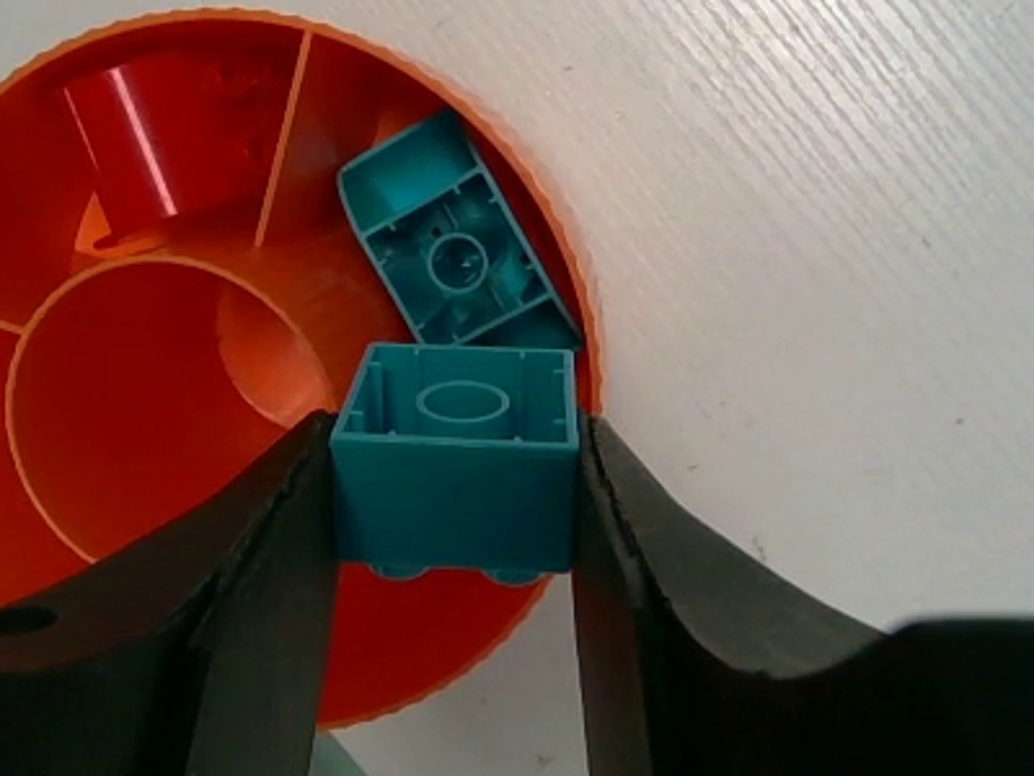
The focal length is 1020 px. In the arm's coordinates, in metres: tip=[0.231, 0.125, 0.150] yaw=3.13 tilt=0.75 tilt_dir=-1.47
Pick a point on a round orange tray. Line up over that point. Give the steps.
Round orange tray: at (130, 280)
Where the gripper would land: (459, 435)
Error right in the picture ≈ -0.068 m
Error up in the picture ≈ 0.018 m
Picture right, in the arm's axes = (cos(yaw), sin(yaw)) = (cos(3.13), sin(3.13)) = (-1.000, 0.012)
Picture up, in the arm's axes = (-sin(yaw), cos(yaw)) = (-0.012, -1.000)
Move = error right * picture right + error up * picture up = -0.068 * (-1.000, 0.012) + 0.018 * (-0.012, -1.000) = (0.068, -0.019) m
Goal = tip + move = (0.231, 0.125) + (0.068, -0.019) = (0.299, 0.106) m
Length of the move = sqrt(0.068^2 + (-0.019)^2) = 0.071 m
Lined up before moving (within 0.02 m)? 0.071 >= 0.02, so no
